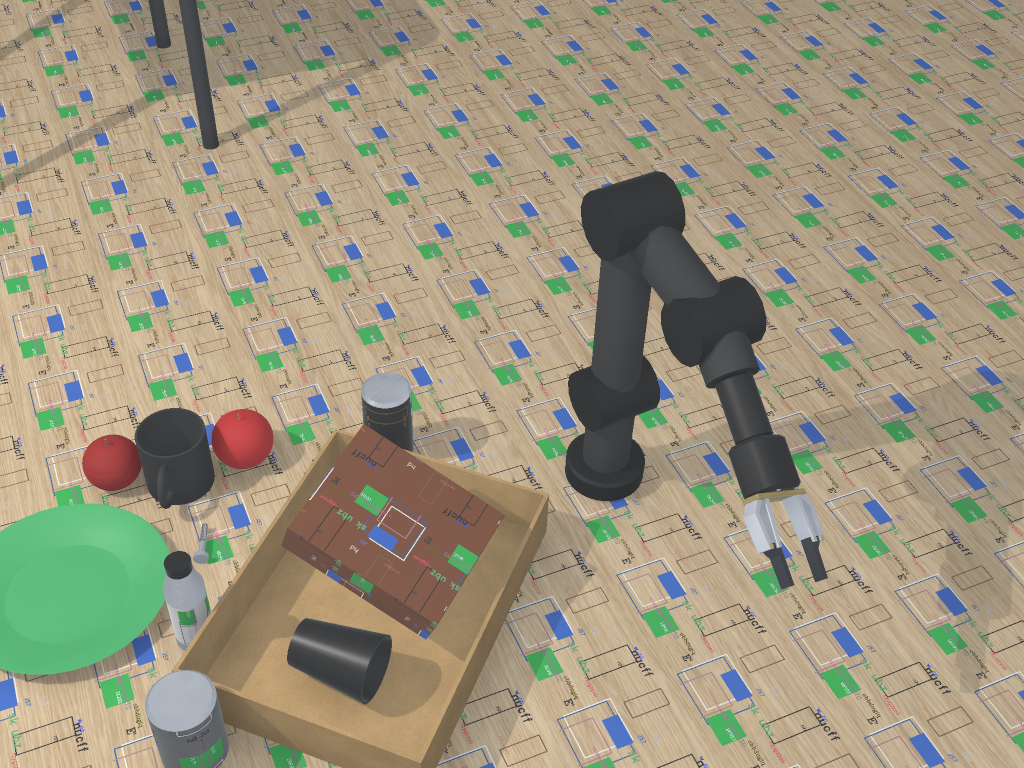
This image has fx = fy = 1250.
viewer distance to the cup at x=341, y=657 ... 140 centimeters.
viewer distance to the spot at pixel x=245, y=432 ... 165 centimeters.
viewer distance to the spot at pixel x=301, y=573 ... 157 centimeters.
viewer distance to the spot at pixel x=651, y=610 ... 155 centimeters.
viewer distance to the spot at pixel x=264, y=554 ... 153 centimeters.
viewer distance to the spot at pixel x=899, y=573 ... 160 centimeters.
